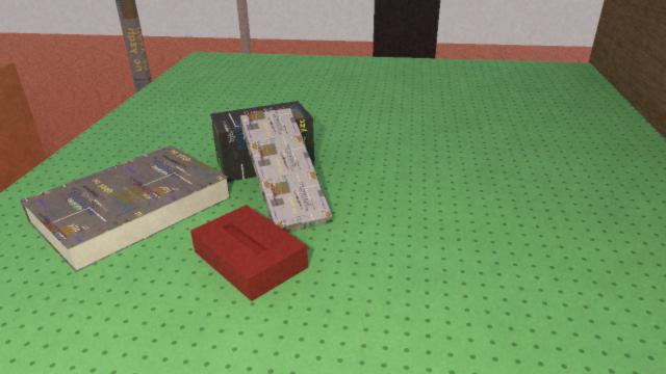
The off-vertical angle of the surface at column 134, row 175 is 90°.
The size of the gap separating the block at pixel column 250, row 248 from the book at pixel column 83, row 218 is 2.5 inches.
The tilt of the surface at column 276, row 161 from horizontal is 27°.
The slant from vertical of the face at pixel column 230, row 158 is 0°.
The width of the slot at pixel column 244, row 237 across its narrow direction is 0.5 inches.
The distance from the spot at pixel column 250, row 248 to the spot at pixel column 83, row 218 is 8.1 inches.
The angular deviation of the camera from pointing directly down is 59°.
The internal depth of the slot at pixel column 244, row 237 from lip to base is 0.2 inches.
